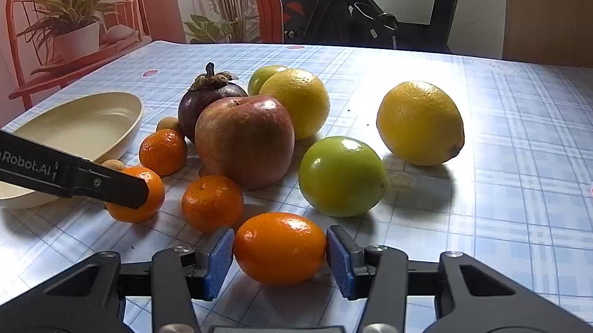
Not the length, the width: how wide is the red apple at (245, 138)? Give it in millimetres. About 63 millimetres.
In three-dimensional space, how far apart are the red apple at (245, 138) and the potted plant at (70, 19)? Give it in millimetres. Around 881 millimetres.
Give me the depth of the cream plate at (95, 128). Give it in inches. About 13.6 inches from the camera.
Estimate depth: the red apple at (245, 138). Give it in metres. About 0.202 metres from the camera.
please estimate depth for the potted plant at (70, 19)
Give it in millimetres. Depth: 791 millimetres.
